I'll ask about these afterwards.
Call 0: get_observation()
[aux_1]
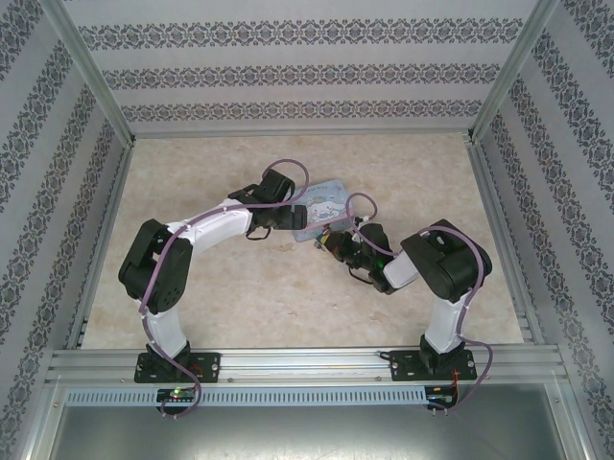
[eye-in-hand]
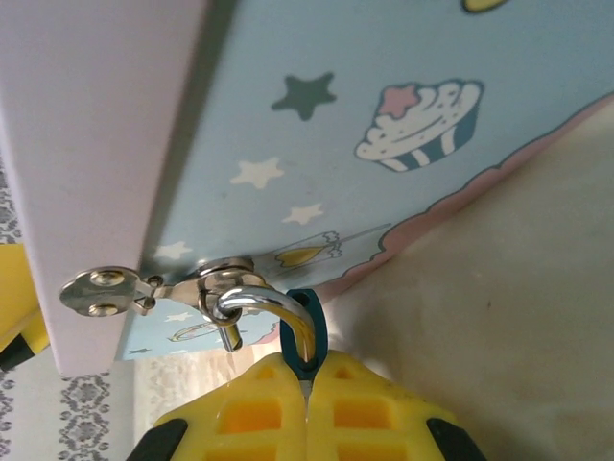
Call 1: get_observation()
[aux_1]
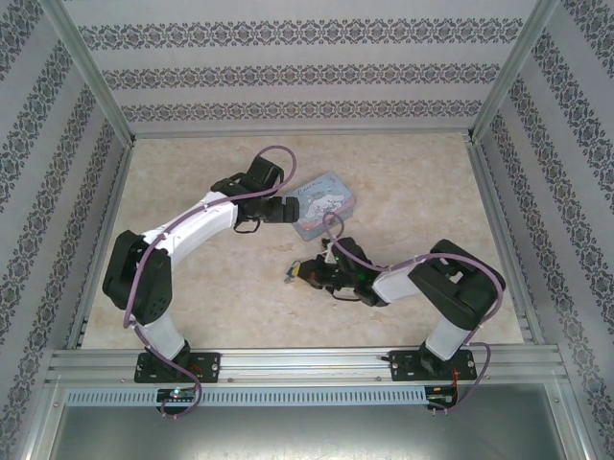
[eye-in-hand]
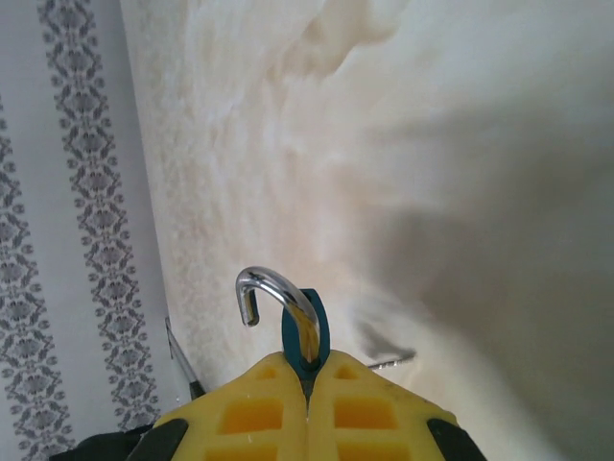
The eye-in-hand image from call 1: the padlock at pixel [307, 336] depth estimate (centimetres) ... 8.5
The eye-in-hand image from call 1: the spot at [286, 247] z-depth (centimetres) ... 17.4
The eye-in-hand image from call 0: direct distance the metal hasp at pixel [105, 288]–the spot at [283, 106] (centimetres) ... 5.1
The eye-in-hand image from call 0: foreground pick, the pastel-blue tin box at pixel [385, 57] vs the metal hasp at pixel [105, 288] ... pastel-blue tin box
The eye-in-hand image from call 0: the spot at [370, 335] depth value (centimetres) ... 10.2
